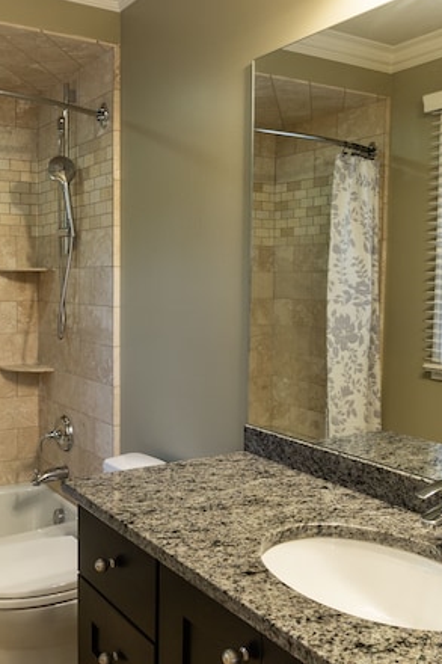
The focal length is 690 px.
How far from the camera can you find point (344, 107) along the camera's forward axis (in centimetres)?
169

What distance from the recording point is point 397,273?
160 centimetres

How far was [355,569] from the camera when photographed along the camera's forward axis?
138 centimetres

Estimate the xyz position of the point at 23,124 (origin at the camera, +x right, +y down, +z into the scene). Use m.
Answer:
(-0.97, -1.02, 3.26)

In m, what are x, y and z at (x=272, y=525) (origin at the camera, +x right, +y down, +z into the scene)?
(0.10, 0.39, 1.39)

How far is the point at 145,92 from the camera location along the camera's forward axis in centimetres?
241

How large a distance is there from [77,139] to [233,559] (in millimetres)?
2139

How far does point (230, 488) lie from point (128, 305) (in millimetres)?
1103

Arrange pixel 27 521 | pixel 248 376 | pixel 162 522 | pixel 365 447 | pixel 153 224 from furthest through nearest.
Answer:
pixel 27 521 > pixel 153 224 > pixel 248 376 > pixel 365 447 > pixel 162 522

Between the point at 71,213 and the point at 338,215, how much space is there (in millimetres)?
1497

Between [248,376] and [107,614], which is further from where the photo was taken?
[248,376]

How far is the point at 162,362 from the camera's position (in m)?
2.37

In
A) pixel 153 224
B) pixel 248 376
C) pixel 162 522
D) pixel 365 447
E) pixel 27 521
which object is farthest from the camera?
pixel 27 521

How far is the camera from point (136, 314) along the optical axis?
98.9 inches

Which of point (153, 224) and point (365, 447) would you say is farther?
point (153, 224)

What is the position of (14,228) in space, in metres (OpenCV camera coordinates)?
(-1.02, -0.51, 3.27)

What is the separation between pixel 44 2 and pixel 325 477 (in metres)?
1.87

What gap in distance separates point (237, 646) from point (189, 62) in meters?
1.74

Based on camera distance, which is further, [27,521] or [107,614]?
[27,521]

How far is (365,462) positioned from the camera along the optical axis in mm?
1617

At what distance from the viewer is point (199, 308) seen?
2.18m

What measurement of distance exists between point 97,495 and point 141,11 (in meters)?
1.75

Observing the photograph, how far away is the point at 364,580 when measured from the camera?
1.36 metres
